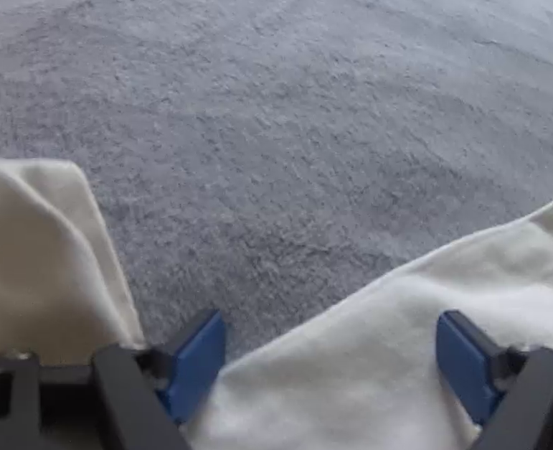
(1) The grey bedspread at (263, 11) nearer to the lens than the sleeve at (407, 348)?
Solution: no
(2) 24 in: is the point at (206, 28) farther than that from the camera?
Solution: no
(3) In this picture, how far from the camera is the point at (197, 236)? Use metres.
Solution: 0.188 m
